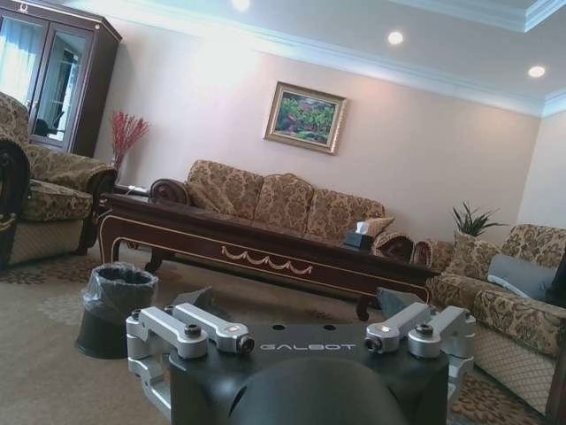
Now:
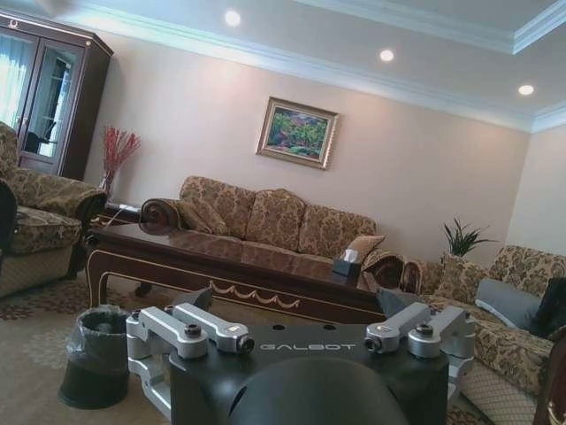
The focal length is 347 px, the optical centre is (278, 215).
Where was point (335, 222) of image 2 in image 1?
[344, 206]
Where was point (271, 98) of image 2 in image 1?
[278, 83]
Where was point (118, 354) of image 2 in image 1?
[133, 305]
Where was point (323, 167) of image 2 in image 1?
[331, 152]
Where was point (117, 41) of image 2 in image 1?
[125, 26]
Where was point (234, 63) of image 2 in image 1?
[242, 48]
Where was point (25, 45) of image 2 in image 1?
[34, 30]
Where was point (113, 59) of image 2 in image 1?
[121, 45]
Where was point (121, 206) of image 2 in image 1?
[130, 187]
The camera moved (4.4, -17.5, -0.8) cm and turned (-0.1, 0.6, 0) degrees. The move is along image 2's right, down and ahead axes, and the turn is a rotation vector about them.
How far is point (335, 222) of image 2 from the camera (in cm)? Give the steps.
In image 1: (344, 206)
Lens distortion: small
With the camera's turn undone = (344, 206) rotated by (0.1, -0.6, 0) degrees = (340, 205)
Disparity in y = 205 − 222 = -17 px
Pixels from centre = 205 − 215 = -10 px
Depth = (focal length × move down − pixels from centre × move ahead) ÷ disparity = (347 × (-17.5) − (-10) × (-0.8)) ÷ (-17) = (-6072.5 − 8) ÷ (-17) = -6080.5 ÷ (-17) = 357.7 cm
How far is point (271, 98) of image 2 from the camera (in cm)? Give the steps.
In image 1: (278, 83)
Lens distortion: small
With the camera's turn undone = (278, 83) rotated by (0.1, -0.6, 0) degrees = (274, 82)
Disparity in y = 82 − 98 = -16 px
Pixels from centre = 82 − 215 = -133 px
Depth = (focal length × move down − pixels from centre × move ahead) ÷ disparity = (347 × (-17.5) − (-133) × (-0.8)) ÷ (-16) = (-6072.5 − 106.4) ÷ (-16) = -6178.9 ÷ (-16) = 386.2 cm
